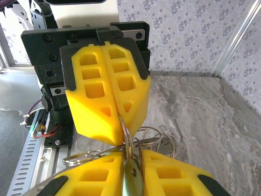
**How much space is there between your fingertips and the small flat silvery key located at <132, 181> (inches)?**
0.5in

